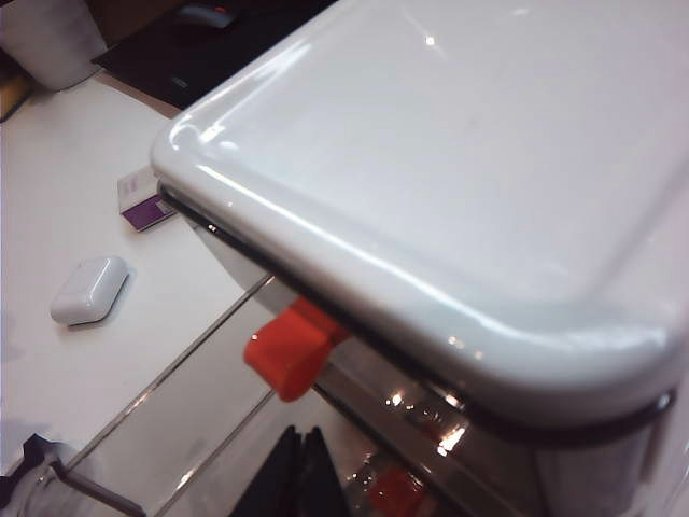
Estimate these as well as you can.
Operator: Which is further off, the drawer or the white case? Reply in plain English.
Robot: The white case, I'd say.
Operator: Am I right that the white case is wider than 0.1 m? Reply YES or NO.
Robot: NO
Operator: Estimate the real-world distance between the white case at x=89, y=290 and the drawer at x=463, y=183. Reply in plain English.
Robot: Just about 0.330 m.
